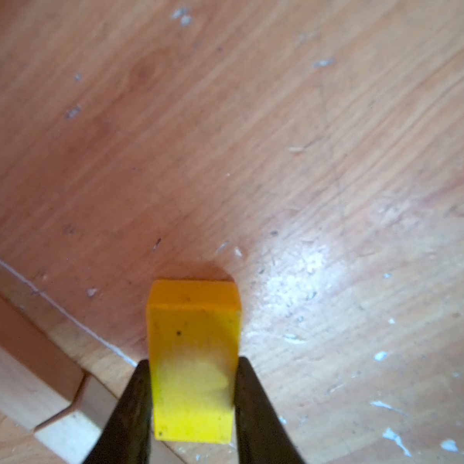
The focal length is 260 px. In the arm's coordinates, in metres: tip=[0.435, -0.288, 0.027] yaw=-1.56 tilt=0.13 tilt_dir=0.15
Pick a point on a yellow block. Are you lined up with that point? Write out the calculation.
Yellow block: pixel (195, 362)
Where the gripper would land: (195, 371)
Error right in the picture ≈ 0.000 m
Error up in the picture ≈ 0.012 m
Picture right, in the arm's axes = (cos(yaw), sin(yaw)) = (cos(-1.56), sin(-1.56)) = (0.011, -1.000)
Picture up, in the arm's axes = (-sin(yaw), cos(yaw)) = (1.000, 0.011)
Move = error right * picture right + error up * picture up = 0.000 * (0.011, -1.000) + 0.012 * (1.000, 0.011) = (0.012, 0.000) m
Target = tip + move = (0.435, -0.288) + (0.012, 0.000) = (0.447, -0.288) m
Length of the move = sqrt(0.012^2 + 0.000^2) = 0.012 m
Lined up (within 0.02 m)? 0.012 < 0.02, so yes
